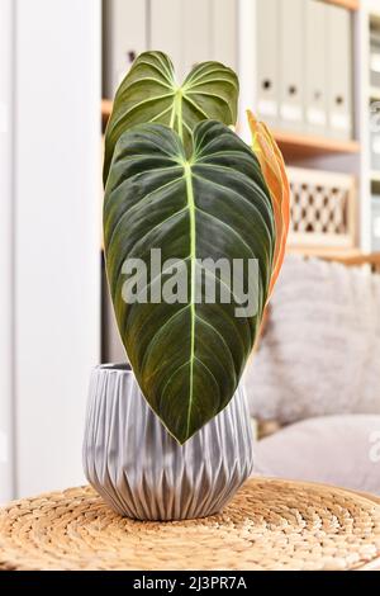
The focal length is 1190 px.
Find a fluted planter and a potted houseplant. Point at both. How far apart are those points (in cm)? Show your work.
Fluted planter: at (157, 455), depth ≈ 110.4 cm
Potted houseplant: at (183, 288), depth ≈ 102.9 cm
Offset across the image ≈ 15.6 cm
Depth offset = 110.4 - 102.9 = 7.5 cm
Straight-line distance = sqrt(offset across the image^2 + depth offset^2) = sqrt(15.6^2 + 7.5^2) = 17.3 cm
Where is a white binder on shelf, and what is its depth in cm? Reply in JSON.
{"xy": [340, 71], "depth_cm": 262.1}
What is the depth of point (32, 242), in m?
1.693
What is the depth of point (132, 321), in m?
1.042
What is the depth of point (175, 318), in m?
1.031
